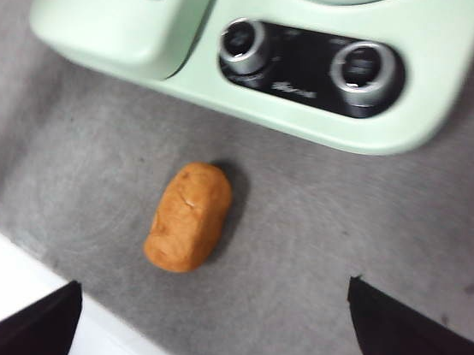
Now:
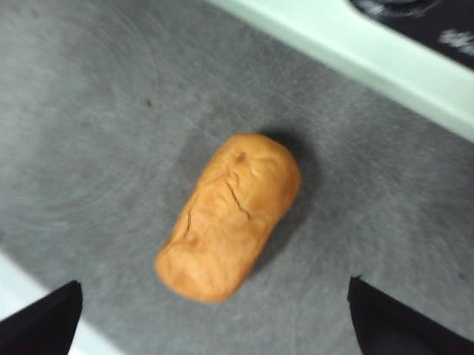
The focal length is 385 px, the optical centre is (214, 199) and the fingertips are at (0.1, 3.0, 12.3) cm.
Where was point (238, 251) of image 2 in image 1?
[187, 229]
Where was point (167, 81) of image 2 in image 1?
[151, 144]
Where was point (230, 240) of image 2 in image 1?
[182, 224]
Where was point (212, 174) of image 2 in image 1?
[169, 187]
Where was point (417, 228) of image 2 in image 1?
[312, 207]
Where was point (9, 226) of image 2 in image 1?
[62, 255]
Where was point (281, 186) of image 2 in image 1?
[209, 187]
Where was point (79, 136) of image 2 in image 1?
[102, 188]
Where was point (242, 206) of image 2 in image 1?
[187, 202]
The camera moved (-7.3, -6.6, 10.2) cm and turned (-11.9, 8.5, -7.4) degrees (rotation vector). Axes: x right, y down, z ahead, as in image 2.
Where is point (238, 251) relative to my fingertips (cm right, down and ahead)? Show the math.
In image 1: (187, 229)
Lens distortion: small
Without the rotation = (187, 229) rotated by (11.9, -8.5, 7.4) degrees = (130, 141)
Disparity in y = 141 - 251 = -110 px
Pixels from centre = 141 - 199 = -58 px
Depth = (focal length · move down - pixels from centre · move ahead) / disparity = (385 · (-6.6) - (-58) · 10.2) / (-110) = (-2541 - (-591.6)) / (-110) = -1949.4 / (-110) = 17.7 cm
Right of the camera = (x - centre x) · depth / focal length = (238 - 214) · 17.7 / 385 = 1.1 cm
Down from the camera = (y - centre y) · depth / focal length = (251 - 199) · 17.7 / 385 = 2.4 cm
Offset = (right, down, depth) - fingertips = (1.1, 2.4, 17.7) - (0.1, 3.0, 12.3) = (1.0, -0.6, 5.4) cm
Between the fingers? no
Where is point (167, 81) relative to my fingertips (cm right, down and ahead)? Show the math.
In image 1: (151, 144)
Lens distortion: small
Without the rotation = (151, 144) rotated by (11.9, -8.5, 7.4) degrees = (99, 43)
Disparity in x = 99 - 167 = -68 px
Pixels from centre = 99 - 214 = -115 px
Depth = (focal length · move right - pixels from centre · move ahead) / disparity = (385 · (-7.3) - (-115) · 10.2) / (-68) = (-2810.5 - (-1173)) / (-68) = -1637.5 / (-68) = 24.1 cm
Right of the camera = (x - centre x) · depth / focal length = (167 - 214) · 24.1 / 385 = -2.9 cm
Down from the camera = (y - centre y) · depth / focal length = (81 - 199) · 24.1 / 385 = -7.4 cm
Offset = (right, down, depth) - fingertips = (-2.9, -7.4, 24.1) - (0.1, 3.0, 12.3) = (-3.0, -10.4, 11.8) cm
Between the fingers? no
